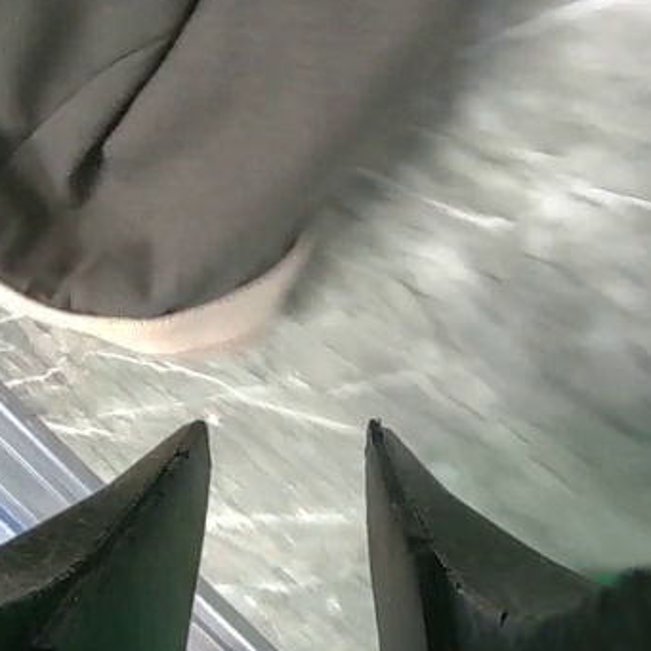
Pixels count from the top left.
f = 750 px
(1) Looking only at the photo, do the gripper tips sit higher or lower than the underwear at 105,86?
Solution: lower
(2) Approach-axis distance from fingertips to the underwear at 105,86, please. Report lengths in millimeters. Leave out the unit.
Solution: 58
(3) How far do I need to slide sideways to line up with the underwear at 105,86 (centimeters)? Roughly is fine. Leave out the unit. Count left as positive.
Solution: +4
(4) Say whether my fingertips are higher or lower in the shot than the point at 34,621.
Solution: higher
